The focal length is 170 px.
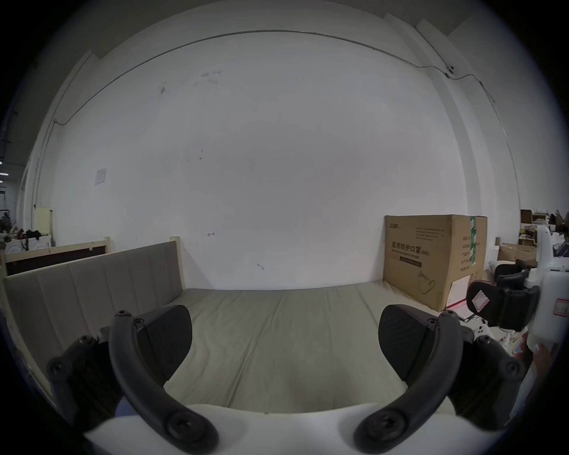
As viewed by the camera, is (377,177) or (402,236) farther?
(377,177)

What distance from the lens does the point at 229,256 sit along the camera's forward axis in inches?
42.85

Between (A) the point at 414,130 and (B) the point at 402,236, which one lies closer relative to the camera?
(B) the point at 402,236

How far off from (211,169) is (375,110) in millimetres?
1442

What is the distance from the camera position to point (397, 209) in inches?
44.87

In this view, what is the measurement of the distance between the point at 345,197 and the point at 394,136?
2.530 ft

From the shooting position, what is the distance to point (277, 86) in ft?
3.469

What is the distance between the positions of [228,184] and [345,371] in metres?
1.162

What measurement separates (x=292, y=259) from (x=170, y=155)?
120.1cm

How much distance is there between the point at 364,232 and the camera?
113.3 centimetres

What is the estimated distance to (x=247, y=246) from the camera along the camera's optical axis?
1093 mm

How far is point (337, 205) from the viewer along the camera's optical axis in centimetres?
111.5

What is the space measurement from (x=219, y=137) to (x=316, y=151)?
71.3 cm

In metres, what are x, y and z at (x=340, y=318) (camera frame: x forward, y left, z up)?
(0.695, -0.260, -0.425)

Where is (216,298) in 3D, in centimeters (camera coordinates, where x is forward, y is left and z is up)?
(93.2, 42.2, -43.3)

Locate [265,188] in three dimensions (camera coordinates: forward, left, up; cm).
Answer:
(108.6, 12.6, 26.2)

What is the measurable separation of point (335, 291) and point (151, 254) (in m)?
1.130

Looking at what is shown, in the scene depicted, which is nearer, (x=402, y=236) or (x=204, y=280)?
(x=402, y=236)

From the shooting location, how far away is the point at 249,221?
1089 mm

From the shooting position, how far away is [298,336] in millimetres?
579

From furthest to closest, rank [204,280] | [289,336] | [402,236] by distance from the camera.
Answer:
[204,280], [402,236], [289,336]

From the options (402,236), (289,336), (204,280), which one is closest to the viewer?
(289,336)

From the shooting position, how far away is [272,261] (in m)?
1.105
